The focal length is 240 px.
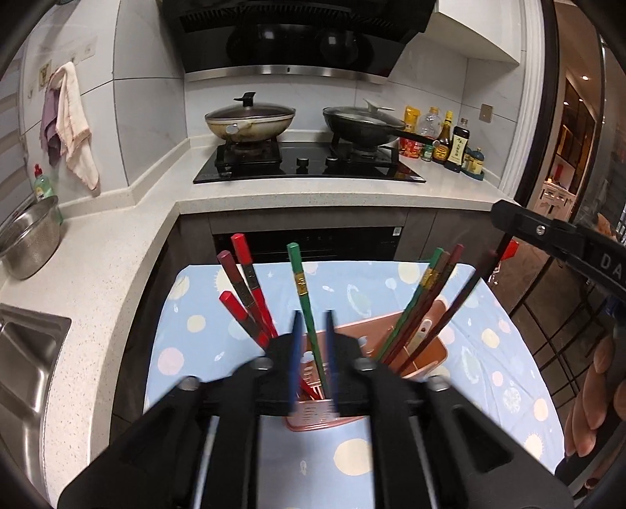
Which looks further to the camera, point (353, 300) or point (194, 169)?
point (194, 169)

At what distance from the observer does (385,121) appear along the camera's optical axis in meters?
0.713

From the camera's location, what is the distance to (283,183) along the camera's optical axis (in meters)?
0.637

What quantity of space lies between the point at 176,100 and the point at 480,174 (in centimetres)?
141.9

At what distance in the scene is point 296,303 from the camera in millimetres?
391

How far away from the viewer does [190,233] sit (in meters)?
0.614

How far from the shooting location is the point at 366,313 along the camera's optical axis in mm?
393

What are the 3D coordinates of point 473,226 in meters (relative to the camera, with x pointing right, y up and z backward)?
(0.637, 0.110, -0.800)

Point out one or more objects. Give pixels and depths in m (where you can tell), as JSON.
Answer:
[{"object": "dark chopstick", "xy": [460, 297]}, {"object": "green chopstick", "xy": [301, 290]}, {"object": "black pan", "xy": [364, 125], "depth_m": 0.703}, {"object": "white counter", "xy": [117, 251], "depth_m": 0.371}, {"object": "lidded wok", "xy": [250, 120], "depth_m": 0.620}, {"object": "sink", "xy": [24, 352]}]

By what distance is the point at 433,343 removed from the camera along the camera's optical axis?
0.248 metres

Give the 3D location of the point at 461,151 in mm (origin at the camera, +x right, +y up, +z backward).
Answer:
(677, 469, -880)

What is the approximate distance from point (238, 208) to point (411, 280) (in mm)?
444

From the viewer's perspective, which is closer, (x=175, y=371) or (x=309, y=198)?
(x=175, y=371)

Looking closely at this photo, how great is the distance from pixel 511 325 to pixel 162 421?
58.1cm

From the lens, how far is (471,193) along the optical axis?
0.761 m

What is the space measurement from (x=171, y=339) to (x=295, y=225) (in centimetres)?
44.7

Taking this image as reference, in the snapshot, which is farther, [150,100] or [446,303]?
[150,100]

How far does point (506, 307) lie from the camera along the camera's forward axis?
1365 millimetres
